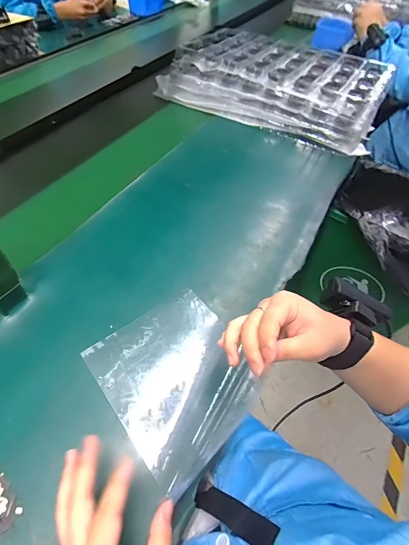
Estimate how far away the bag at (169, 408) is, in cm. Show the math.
Edges: (95, 342), (183, 495)
Physical size ≈ 21.3 cm
Size in pixels = sqrt((183 - 95)^2 + (495 - 342)^2) = 177 px
Focal length ≈ 300 px
Depth = focal length * physical size / size in pixels = 300 * 21.3 / 177 = 36.1 cm
